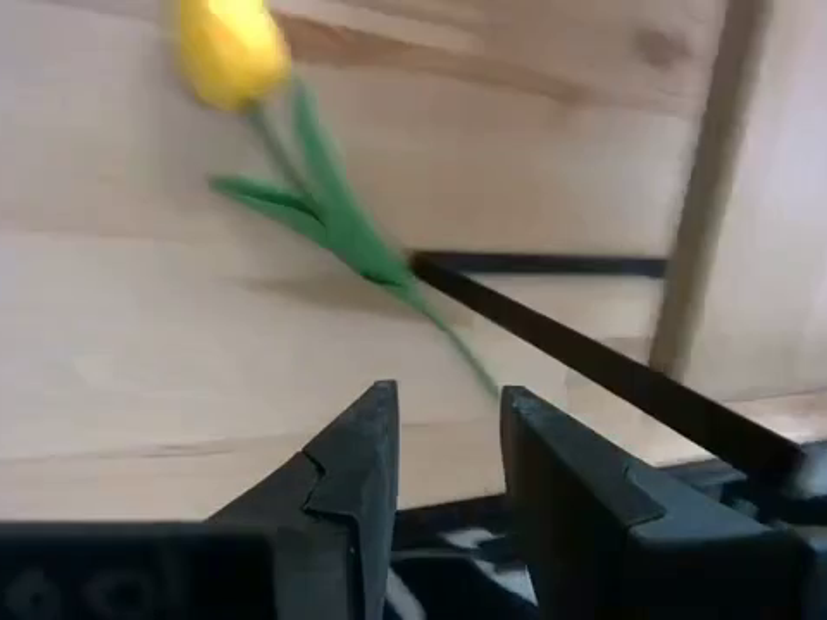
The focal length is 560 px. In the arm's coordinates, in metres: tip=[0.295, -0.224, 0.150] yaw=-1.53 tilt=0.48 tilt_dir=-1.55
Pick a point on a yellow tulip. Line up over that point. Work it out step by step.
Yellow tulip: at (233, 50)
Going straight down, the gripper lands at: (267, 250)
Gap right in the image: about -0.011 m
Gap up in the image: about 0.075 m
Image right, in the arm's axes = (cos(yaw), sin(yaw)) = (cos(-1.53), sin(-1.53)) = (0.041, -0.999)
Image up, in the arm's axes = (-sin(yaw), cos(yaw)) = (0.999, 0.041)
Move = gap right * image right + gap up * image up = -0.011 * (0.041, -0.999) + 0.075 * (0.999, 0.041) = (0.074, 0.014) m
Goal = tip + move = (0.295, -0.224) + (0.074, 0.014) = (0.369, -0.210) m
Length of the move = sqrt(0.074^2 + 0.014^2) = 0.075 m
Already lined up (within 0.02 m)? 0.075 >= 0.02, so no
